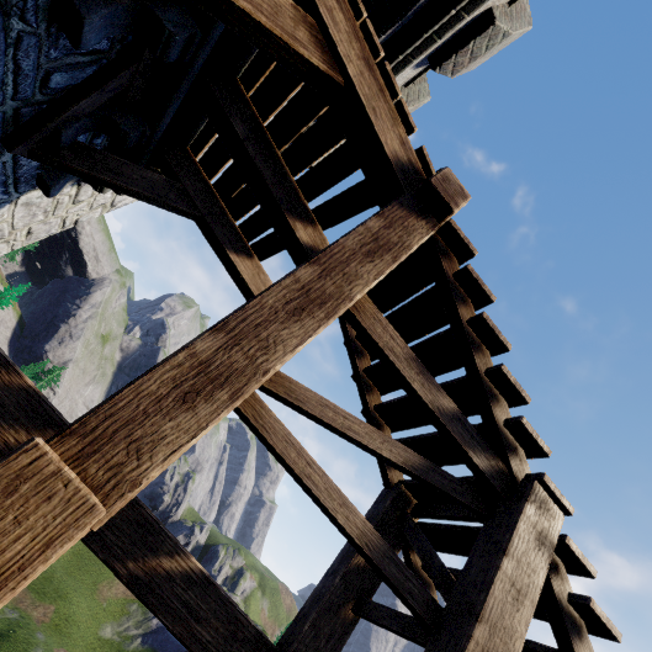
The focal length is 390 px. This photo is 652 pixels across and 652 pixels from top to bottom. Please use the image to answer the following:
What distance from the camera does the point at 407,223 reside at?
9.22 ft

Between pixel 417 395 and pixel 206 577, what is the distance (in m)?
1.98

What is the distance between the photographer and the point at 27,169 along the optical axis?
14.7 feet

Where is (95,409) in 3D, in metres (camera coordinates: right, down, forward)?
(-0.89, 0.33, 1.53)

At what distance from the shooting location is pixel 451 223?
9.76ft

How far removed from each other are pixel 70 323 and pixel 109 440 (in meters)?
86.9

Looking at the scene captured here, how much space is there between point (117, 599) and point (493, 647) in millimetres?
70537

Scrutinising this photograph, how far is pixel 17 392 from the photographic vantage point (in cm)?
252

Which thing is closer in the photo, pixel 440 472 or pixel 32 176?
pixel 440 472

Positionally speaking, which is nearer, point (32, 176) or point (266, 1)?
point (266, 1)

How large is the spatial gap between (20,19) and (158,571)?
369 centimetres

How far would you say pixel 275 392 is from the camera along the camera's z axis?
2161 millimetres

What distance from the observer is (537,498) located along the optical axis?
2474 millimetres

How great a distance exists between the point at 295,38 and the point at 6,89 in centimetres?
233

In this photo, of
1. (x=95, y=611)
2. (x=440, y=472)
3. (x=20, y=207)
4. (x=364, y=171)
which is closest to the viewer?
(x=440, y=472)

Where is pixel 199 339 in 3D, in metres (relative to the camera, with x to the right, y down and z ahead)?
(-0.58, 0.07, 1.82)

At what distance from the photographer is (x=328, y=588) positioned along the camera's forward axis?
121 inches

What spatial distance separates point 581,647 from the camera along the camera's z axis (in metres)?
2.33

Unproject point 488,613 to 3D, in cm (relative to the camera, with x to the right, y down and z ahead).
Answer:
(87, 153, 201)

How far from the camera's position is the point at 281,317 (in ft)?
6.76

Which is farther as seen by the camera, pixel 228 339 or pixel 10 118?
pixel 10 118

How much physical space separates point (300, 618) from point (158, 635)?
66478 mm

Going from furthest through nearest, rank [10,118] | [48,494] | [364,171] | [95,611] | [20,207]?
[95,611] > [20,207] > [10,118] > [364,171] > [48,494]
